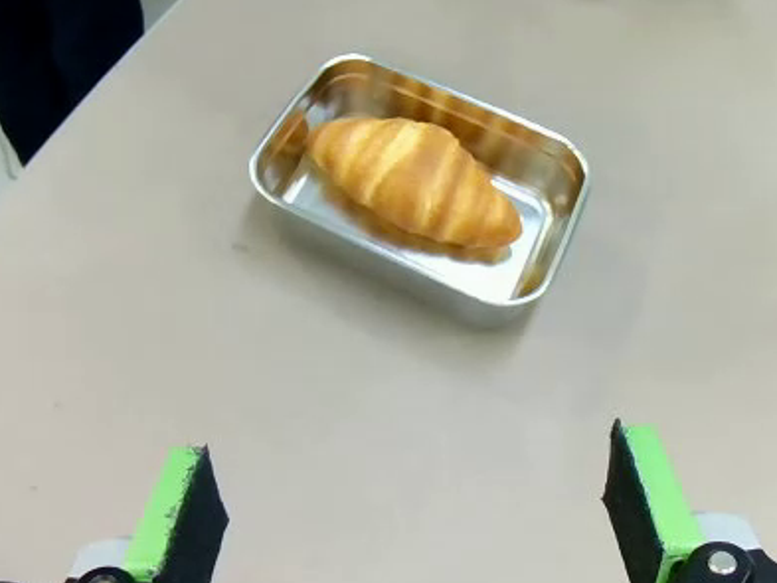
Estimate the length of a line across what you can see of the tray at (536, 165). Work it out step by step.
True size ~ 12.5 cm
Opposite edges: (375, 270), (466, 94)
Apparent size = sqrt((466 - 375)**2 + (270 - 94)**2) = 198 px
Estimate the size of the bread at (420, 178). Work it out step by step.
True size ~ 14.3 cm
Opposite edges: (318, 127), (520, 228)
Apparent size = sqrt((520 - 318)**2 + (228 - 127)**2) = 226 px
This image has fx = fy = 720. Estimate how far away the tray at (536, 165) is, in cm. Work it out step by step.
Distance from the camera = focal length * true size / apparent size = 720 * 12.5 / 198 = 45.5 cm
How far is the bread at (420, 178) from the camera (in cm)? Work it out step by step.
Distance from the camera = focal length * true size / apparent size = 720 * 14.3 / 226 = 45.6 cm
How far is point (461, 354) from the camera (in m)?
0.417
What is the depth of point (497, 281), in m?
0.441
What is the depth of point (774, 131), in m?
0.538
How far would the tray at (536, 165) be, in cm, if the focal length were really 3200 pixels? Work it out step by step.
Distance from the camera = focal length * true size / apparent size = 3200 * 12.5 / 198 = 202.0 cm
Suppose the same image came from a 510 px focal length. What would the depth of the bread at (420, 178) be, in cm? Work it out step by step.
Distance from the camera = focal length * true size / apparent size = 510 * 14.3 / 226 = 32.3 cm
